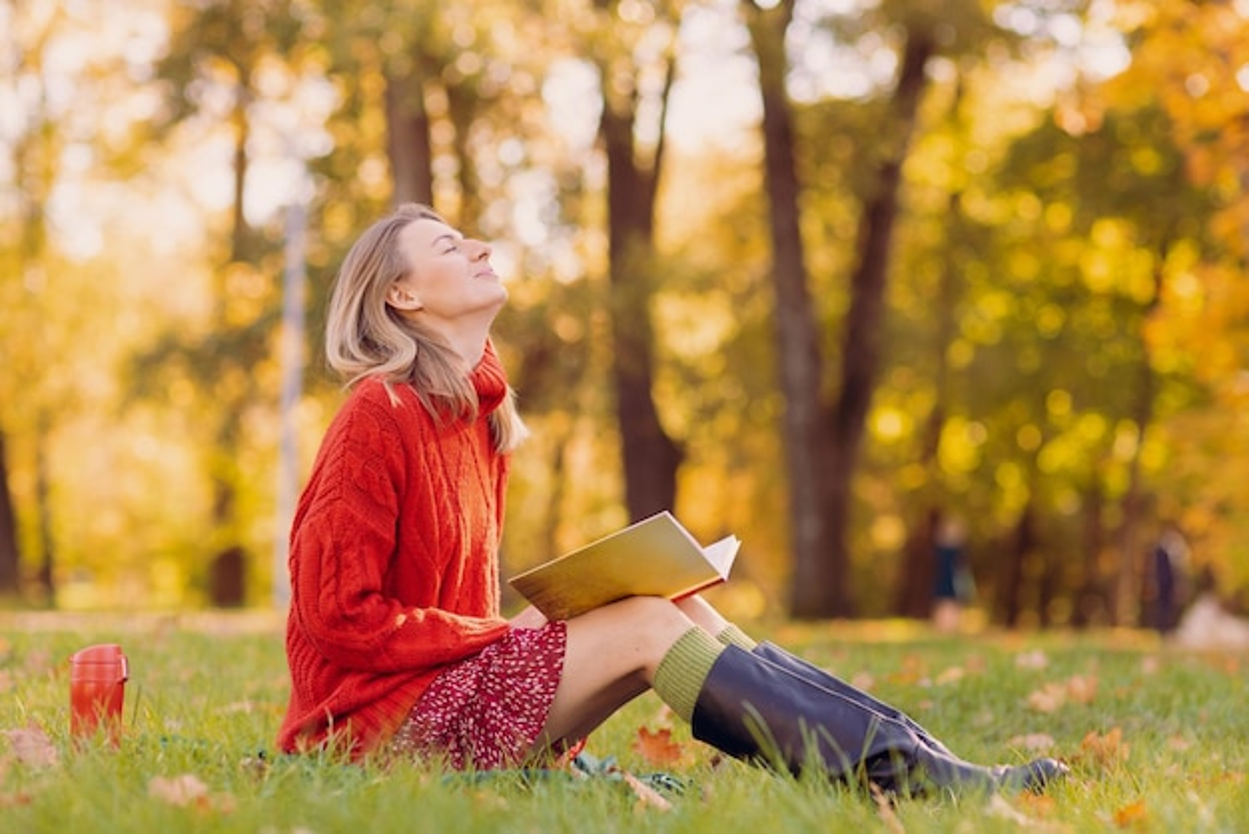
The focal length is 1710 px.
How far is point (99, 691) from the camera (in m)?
4.102
